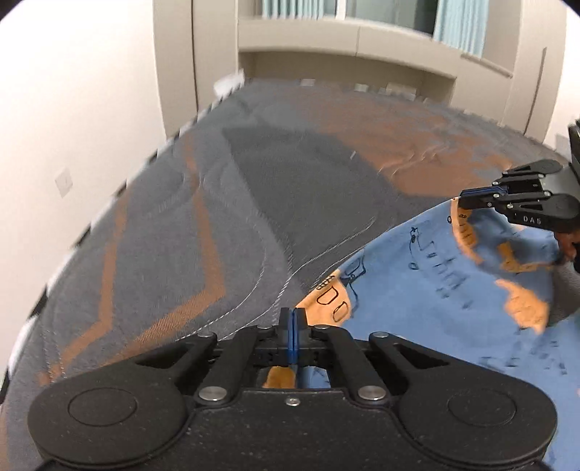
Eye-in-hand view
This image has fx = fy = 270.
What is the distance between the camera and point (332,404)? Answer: The depth of point (332,404) is 5.7 centimetres.
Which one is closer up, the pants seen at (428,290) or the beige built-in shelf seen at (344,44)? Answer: Out of the pants seen at (428,290) and the beige built-in shelf seen at (344,44), closest to the camera is the pants.
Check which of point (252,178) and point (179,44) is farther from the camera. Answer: For point (252,178) versus point (179,44), the deeper object is point (179,44).
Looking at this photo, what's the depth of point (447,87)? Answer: In this image, the depth of point (447,87) is roughly 134.8 centimetres.
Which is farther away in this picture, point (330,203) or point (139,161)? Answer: Seen from the camera, of point (330,203) and point (139,161) the further one is point (139,161).
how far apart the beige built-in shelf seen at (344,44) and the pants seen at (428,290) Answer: Going straight from the beige built-in shelf seen at (344,44) to the pants seen at (428,290) covers 156.9 centimetres.
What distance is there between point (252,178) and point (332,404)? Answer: The straight-line distance between point (252,178) and point (332,404) is 34.7 centimetres.
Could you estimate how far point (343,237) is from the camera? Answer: The image puts point (343,237) at a depth of 28.9 centimetres.
